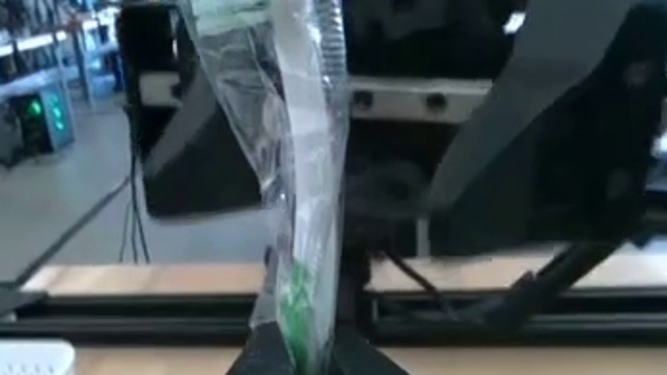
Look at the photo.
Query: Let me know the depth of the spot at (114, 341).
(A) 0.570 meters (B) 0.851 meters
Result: (A) 0.570 meters
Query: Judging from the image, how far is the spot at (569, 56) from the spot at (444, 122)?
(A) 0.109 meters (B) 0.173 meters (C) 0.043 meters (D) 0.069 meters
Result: (C) 0.043 meters
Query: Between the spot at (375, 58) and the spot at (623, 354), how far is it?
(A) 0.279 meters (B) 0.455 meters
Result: (B) 0.455 meters
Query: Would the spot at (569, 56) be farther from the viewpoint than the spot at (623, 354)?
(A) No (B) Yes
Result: (A) No
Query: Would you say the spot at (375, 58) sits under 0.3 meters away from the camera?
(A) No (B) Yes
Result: (B) Yes
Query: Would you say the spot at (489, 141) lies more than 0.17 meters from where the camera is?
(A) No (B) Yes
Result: (A) No
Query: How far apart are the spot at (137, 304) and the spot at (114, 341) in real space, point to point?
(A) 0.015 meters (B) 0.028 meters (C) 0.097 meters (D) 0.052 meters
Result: (D) 0.052 meters
